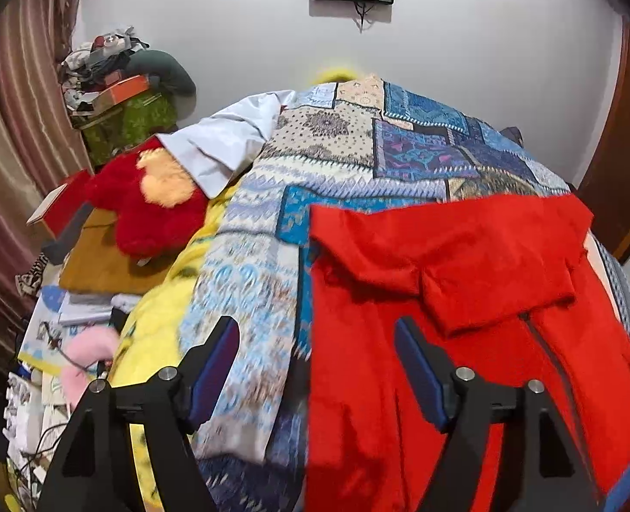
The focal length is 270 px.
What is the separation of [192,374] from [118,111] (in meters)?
1.433

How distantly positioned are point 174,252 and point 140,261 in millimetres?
73

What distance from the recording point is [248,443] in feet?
0.644

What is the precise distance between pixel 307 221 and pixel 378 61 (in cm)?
130.1

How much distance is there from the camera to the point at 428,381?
7.4cm

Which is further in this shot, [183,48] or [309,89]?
[183,48]

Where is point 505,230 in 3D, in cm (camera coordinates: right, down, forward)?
(27.5, -3.6, 31.1)

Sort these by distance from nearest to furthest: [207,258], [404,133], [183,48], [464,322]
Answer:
[464,322] → [207,258] → [404,133] → [183,48]

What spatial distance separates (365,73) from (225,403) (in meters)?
1.554

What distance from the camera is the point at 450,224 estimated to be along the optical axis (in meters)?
0.336

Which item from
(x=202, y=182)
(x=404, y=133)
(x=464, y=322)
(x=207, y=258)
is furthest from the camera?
(x=404, y=133)

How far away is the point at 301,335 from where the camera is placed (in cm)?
26.1

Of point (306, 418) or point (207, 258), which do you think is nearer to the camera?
point (306, 418)

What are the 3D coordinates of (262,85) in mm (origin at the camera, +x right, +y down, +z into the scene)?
(-301, -974, 1277)

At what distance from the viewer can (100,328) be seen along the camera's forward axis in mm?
362

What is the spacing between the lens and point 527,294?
251mm

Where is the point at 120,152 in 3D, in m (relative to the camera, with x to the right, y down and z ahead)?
(-1.047, -0.552, 1.063)

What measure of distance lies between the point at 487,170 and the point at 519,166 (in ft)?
0.657

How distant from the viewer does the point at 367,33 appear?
101.0cm

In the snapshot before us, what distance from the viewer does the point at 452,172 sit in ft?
1.394

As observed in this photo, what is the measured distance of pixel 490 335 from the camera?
0.245 m

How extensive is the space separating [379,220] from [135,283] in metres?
0.416

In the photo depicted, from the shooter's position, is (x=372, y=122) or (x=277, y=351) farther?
(x=372, y=122)
